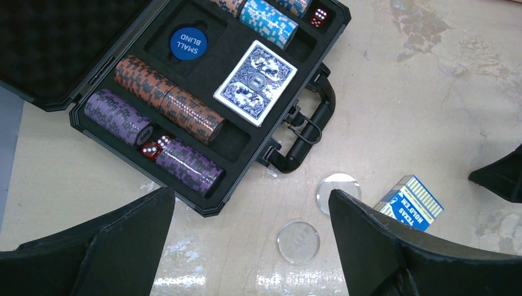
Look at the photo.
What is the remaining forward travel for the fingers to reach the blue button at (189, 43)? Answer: about 256 millimeters
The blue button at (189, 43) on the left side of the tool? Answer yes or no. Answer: yes
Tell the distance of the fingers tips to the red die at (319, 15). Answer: about 310 millimeters
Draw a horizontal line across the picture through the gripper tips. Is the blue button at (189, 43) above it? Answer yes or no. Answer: yes
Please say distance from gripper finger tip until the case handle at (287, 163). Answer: about 207 millimeters
